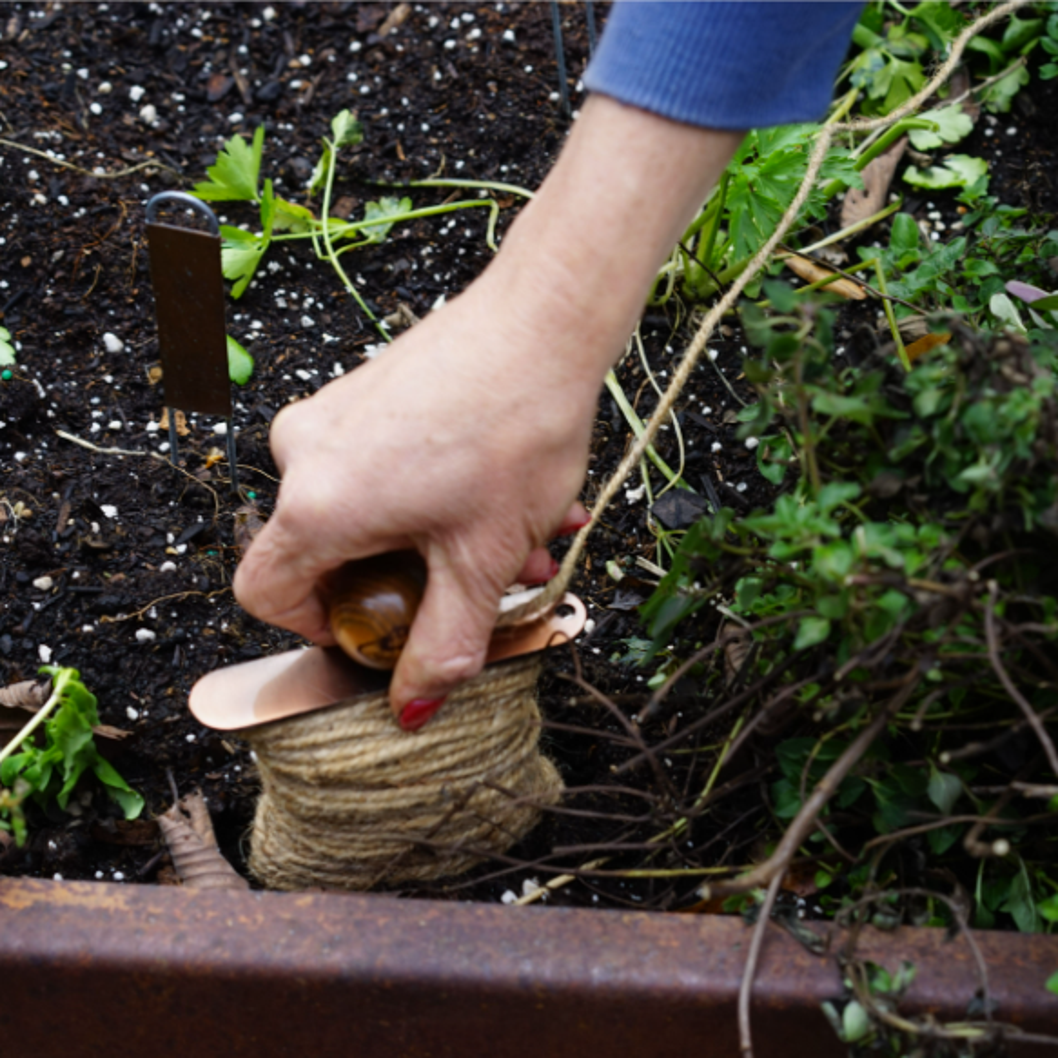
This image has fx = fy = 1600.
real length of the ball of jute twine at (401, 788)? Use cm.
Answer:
Looks like 9.9 cm.
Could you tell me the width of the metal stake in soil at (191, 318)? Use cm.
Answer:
Around 2.5 cm across.
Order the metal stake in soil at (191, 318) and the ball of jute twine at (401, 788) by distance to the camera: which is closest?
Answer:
The ball of jute twine, I think.
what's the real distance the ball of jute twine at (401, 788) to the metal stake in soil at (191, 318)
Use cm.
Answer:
approx 20.5 cm
